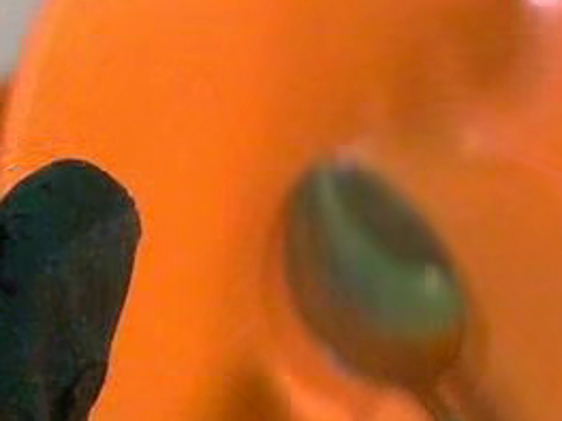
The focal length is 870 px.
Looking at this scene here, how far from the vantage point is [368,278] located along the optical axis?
197 millimetres

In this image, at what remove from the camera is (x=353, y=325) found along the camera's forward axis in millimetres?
194

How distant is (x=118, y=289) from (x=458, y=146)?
12.9 centimetres

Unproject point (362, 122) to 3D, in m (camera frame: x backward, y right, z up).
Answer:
(-0.204, 0.020, 0.021)

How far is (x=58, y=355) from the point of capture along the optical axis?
0.257 feet

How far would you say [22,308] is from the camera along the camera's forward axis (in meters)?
0.074

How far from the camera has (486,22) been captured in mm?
195

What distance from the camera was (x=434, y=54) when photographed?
199 millimetres

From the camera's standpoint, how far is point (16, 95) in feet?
0.526

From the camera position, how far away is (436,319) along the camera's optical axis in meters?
0.194

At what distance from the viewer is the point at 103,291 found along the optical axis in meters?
0.090

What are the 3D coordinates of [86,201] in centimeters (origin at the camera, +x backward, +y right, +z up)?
(-8.9, -1.9, 0.1)

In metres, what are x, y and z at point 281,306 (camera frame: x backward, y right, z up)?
(-0.196, 0.001, -0.021)

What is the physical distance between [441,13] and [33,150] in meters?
0.094

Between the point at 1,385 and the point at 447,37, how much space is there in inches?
5.94
